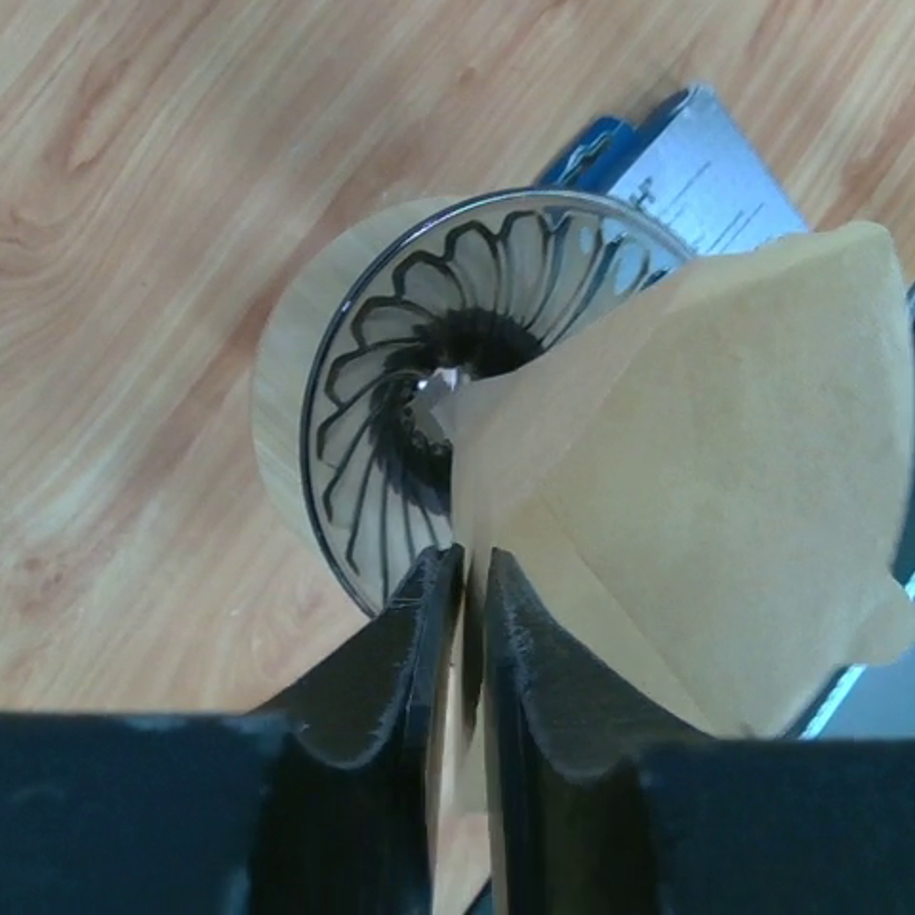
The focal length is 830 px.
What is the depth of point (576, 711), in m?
0.08
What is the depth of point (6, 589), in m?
0.33
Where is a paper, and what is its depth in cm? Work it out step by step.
Location: (685, 456)
Endpoints: (467, 547), (909, 461)
Size in pixels = √((909 − 467)² + (547 − 461)²) = 450 px
Real size ≈ 8.6 cm
Depth = focal length × real size ÷ size in pixels = 830 × 8.6 ÷ 450 = 15.9 cm
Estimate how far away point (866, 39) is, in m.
0.42
